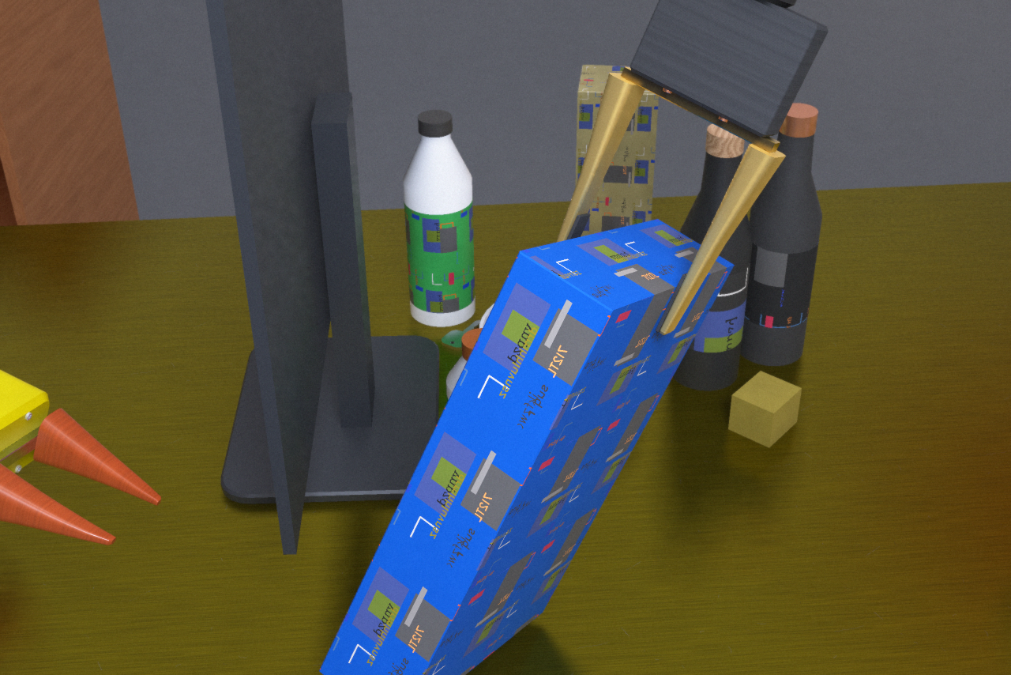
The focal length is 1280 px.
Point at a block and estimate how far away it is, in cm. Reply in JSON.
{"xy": [764, 409], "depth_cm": 103.0}
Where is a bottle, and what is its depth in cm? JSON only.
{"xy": [783, 248], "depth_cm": 107.6}
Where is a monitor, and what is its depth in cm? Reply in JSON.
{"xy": [309, 276], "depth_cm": 88.5}
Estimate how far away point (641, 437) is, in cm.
105.7
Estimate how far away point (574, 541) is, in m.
0.84
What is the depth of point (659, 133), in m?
3.29
